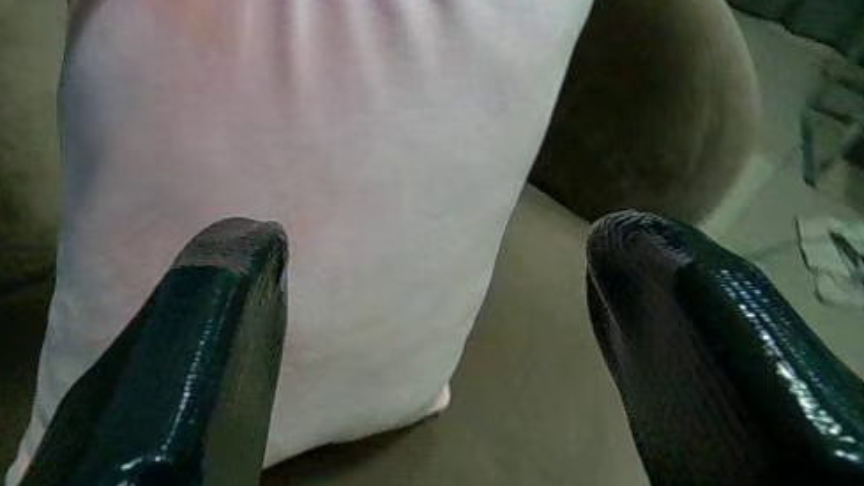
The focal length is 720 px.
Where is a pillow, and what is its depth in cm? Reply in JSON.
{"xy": [331, 92], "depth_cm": 29.0}
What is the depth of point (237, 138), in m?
0.29
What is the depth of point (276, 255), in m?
0.09
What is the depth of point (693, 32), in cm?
74.3
